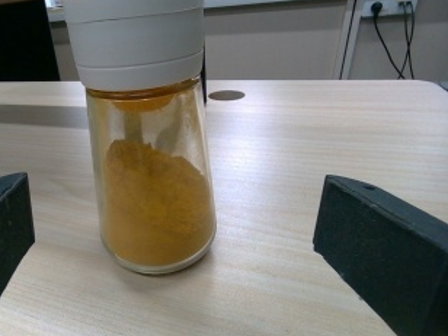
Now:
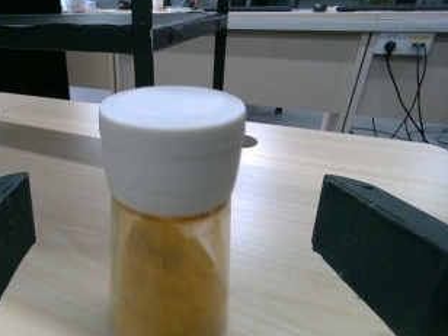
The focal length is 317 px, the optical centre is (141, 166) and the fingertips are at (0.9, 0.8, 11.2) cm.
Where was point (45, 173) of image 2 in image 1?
[37, 139]
